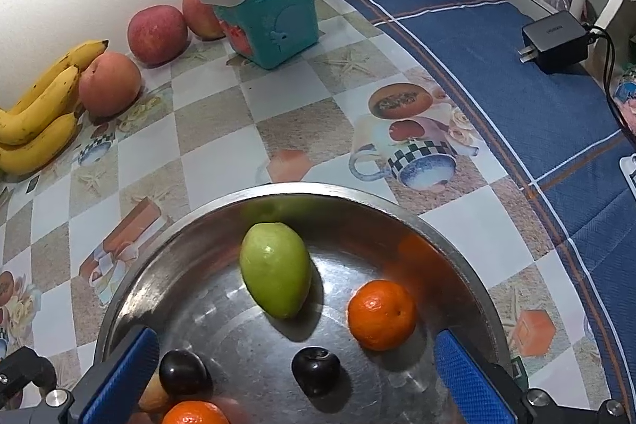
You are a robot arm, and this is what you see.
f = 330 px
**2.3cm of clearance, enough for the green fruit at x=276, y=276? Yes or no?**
no

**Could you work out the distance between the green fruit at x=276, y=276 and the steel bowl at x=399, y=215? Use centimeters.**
7.2

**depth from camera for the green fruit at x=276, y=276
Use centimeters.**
16.8

